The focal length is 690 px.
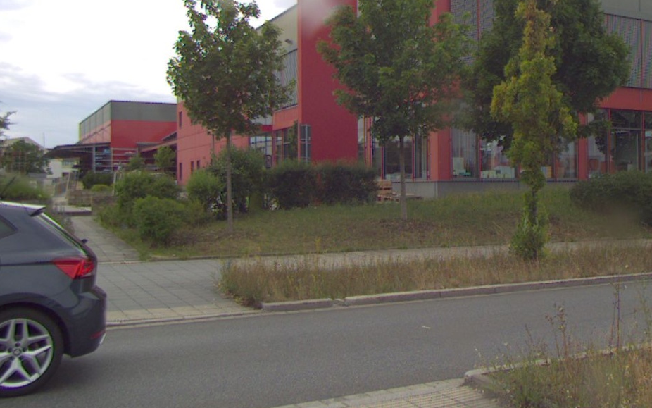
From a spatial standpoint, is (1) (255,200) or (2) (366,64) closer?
(2) (366,64)

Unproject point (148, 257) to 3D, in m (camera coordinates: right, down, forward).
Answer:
(-1.43, 0.41, 5.76)

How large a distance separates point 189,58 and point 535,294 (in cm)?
1050

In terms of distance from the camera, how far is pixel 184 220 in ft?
62.0

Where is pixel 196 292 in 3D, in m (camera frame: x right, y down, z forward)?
(-1.83, 1.21, 10.16)

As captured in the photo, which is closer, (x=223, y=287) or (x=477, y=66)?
(x=223, y=287)

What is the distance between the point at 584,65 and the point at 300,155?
32.8ft

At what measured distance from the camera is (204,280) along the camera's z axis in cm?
1101

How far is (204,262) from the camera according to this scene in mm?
13410

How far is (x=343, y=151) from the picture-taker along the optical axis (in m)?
27.2

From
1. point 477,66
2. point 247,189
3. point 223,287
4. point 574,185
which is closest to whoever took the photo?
point 223,287

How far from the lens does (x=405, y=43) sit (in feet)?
58.7

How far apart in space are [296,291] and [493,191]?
1795 cm

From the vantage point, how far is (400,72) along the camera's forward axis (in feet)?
57.6

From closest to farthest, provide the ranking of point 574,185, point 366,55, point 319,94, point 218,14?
1. point 218,14
2. point 366,55
3. point 574,185
4. point 319,94

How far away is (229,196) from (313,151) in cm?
582

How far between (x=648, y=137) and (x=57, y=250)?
40096 millimetres

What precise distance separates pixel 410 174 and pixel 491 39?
1083 cm

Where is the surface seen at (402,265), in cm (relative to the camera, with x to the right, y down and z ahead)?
(143, 109, 1288)

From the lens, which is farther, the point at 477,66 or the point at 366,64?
the point at 477,66

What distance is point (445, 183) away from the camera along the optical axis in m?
28.6

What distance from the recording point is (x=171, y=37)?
1644 centimetres

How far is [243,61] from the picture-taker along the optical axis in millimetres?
17198
